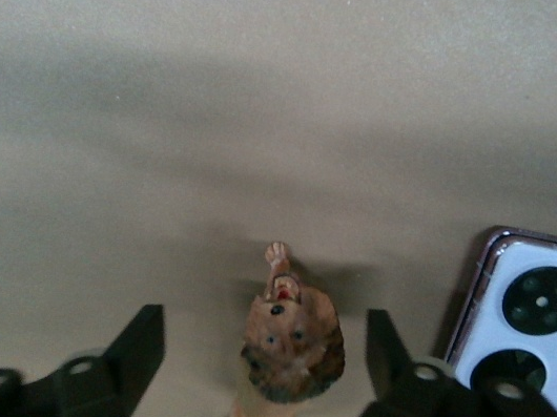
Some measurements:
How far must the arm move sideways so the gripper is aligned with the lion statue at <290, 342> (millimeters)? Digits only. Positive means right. 10
